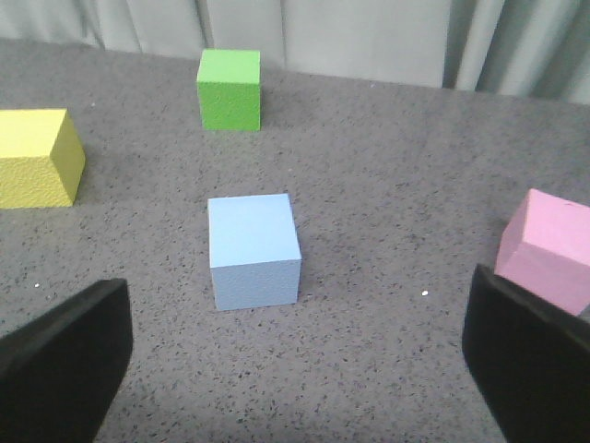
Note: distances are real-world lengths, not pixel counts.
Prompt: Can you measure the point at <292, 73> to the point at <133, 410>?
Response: Around 0.416 m

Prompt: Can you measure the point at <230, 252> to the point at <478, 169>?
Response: Around 0.287 m

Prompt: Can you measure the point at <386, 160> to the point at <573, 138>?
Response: Around 0.218 m

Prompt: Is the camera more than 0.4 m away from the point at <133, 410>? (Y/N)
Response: N

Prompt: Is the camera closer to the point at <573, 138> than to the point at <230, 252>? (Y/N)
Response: N

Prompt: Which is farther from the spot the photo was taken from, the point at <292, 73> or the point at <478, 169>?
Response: The point at <292, 73>

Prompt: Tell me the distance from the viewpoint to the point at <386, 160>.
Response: Around 0.463 m

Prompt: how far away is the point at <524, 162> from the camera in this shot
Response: Around 0.471 m

